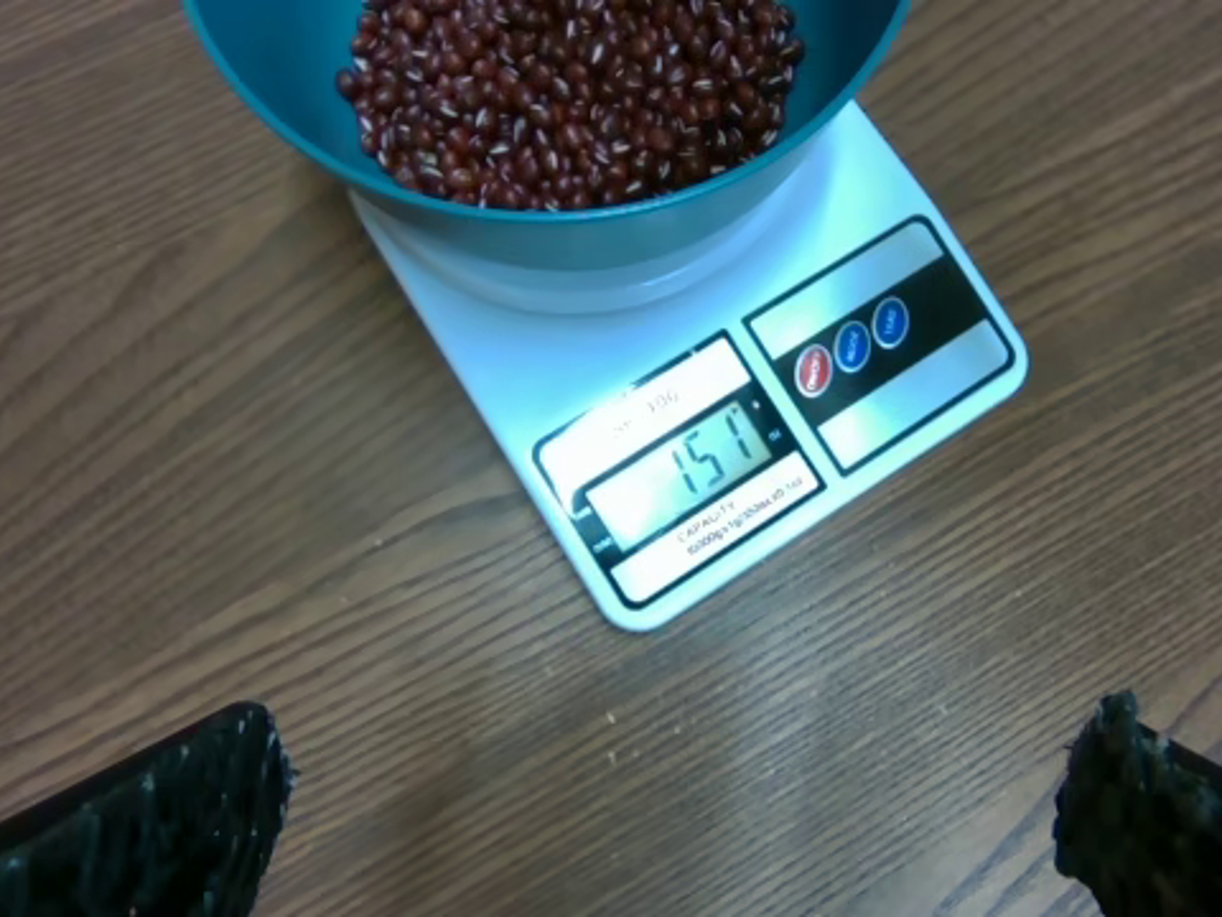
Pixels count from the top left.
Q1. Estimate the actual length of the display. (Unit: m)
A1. 0.051 metres.

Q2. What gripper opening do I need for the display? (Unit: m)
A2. 0.021 metres.

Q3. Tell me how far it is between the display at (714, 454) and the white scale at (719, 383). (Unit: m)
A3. 0.021 metres.

